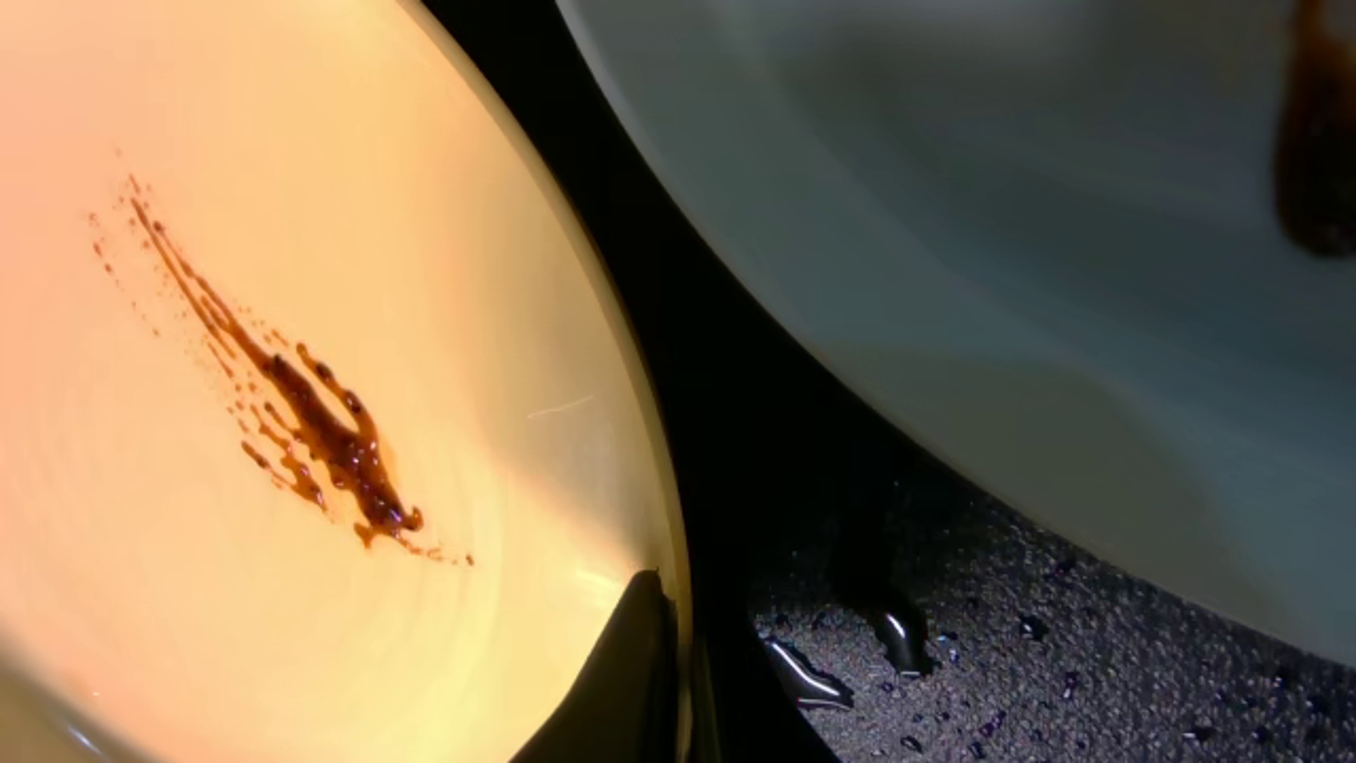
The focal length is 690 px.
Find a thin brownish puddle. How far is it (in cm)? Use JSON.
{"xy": [312, 446], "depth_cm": 10.5}
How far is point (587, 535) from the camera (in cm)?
9.6
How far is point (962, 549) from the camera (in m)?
0.085
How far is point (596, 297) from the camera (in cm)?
8.2
